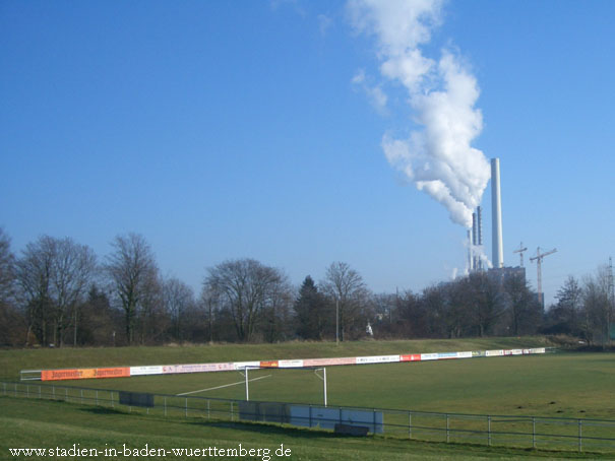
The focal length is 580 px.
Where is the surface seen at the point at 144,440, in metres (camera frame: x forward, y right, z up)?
(18.33, -5.12, -6.61)

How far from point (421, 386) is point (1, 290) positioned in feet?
171

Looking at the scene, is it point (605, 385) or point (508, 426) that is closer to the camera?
point (508, 426)

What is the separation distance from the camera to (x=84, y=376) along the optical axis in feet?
180

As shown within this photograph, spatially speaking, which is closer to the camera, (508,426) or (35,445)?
(35,445)

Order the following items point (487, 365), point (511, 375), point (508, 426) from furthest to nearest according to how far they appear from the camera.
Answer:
point (487, 365) → point (511, 375) → point (508, 426)

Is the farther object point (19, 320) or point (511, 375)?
point (19, 320)

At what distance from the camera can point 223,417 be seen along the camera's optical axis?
3073cm

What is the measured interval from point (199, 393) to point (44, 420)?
48.7ft

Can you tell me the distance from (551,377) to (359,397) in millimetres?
24594

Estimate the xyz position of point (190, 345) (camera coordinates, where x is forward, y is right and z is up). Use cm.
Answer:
(7950, -1596, -1575)

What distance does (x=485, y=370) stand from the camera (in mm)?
65500

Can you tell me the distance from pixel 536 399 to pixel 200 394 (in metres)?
23.1

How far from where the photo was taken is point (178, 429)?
26.9 metres

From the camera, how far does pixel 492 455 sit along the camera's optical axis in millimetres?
21266

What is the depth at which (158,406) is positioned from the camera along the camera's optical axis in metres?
34.7

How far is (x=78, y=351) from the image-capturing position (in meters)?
66.1

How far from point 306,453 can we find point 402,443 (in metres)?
8.13

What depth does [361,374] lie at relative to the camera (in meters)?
61.1

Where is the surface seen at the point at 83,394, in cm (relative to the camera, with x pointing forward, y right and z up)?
(4209, -1617, -1187)

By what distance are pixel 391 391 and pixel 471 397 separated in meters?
6.65

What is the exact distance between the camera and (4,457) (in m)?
15.1

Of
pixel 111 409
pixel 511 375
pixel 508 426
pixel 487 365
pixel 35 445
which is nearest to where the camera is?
pixel 35 445
